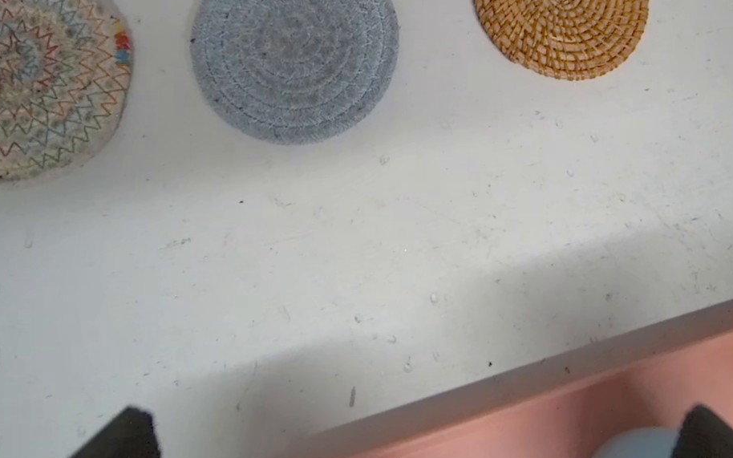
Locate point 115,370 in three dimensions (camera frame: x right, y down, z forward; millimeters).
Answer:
(-110, 56, 267)

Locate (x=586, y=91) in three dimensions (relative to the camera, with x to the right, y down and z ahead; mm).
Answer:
(126, -73, 291)

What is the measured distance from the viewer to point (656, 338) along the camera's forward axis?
28.2 centimetres

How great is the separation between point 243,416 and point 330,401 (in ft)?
0.128

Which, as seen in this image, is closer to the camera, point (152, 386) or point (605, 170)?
point (152, 386)

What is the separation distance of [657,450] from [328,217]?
0.170m

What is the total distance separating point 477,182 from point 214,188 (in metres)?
0.134

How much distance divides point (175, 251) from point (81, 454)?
188 mm

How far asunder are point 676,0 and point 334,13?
0.684ft

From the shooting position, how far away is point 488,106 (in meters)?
0.286

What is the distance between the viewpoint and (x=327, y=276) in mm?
275

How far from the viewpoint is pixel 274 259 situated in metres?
0.275

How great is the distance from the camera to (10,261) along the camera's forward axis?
26.7cm

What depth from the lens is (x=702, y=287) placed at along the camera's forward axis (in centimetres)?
28.7

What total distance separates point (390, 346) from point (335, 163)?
8.9cm

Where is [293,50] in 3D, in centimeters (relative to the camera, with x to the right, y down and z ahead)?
(-3.8, -8.8, 27.6)

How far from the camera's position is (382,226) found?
0.279 meters

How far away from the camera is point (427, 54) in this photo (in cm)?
28.7

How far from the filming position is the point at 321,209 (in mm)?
278
